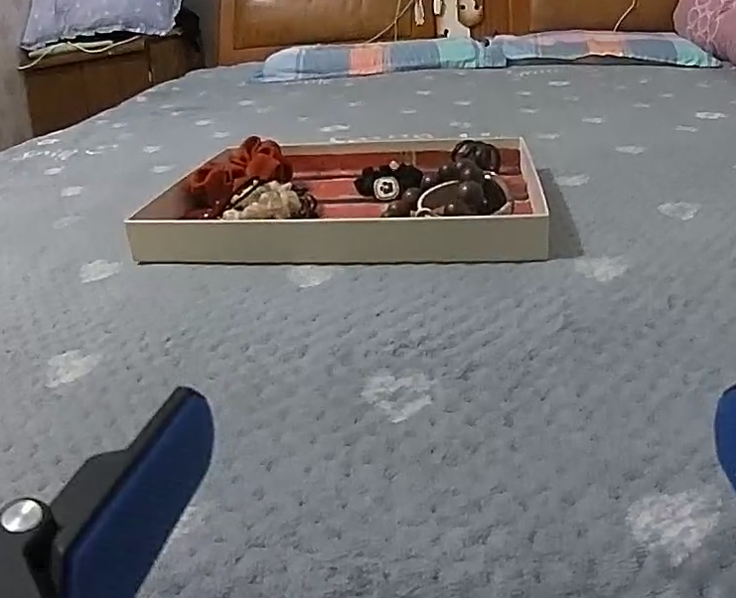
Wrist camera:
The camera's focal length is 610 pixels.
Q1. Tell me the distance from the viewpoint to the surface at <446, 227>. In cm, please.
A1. 41.9 cm from the camera.

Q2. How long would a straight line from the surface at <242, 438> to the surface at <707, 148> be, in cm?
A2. That's roughly 63.2 cm.

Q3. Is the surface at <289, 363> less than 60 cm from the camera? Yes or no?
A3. Yes.

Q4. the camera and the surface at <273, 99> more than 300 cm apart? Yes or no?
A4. No.

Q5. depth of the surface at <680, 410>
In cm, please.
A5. Depth: 25.1 cm.

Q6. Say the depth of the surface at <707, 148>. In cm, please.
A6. Looks like 63.5 cm.

